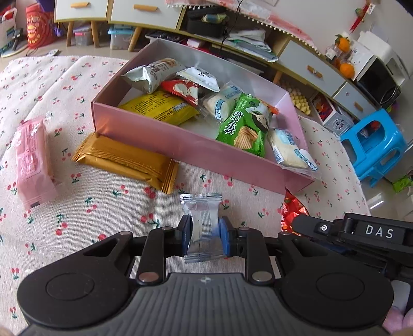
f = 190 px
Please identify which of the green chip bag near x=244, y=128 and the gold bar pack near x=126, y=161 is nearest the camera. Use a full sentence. In the comparison between the green chip bag near x=244, y=128 and the gold bar pack near x=126, y=161, the closer to the camera is the gold bar pack.
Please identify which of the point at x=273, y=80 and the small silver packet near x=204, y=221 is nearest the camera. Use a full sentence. In the comparison between the point at x=273, y=80 and the small silver packet near x=204, y=221, the closer to the camera is the small silver packet near x=204, y=221.
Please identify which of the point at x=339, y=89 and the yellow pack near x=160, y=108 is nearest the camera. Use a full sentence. In the comparison between the point at x=339, y=89 and the yellow pack near x=160, y=108, the closer to the camera is the yellow pack near x=160, y=108.
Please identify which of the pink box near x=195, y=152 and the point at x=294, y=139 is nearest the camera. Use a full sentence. In the comparison between the pink box near x=195, y=152 and the point at x=294, y=139, the closer to the camera is the pink box near x=195, y=152.
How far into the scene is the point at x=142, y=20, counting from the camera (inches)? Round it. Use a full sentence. The distance between the lens and the point at x=142, y=20 is 26 inches.
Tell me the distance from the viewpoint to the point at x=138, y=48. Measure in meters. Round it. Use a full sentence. Looking through the camera, the point at x=138, y=48 is about 0.86 meters away.
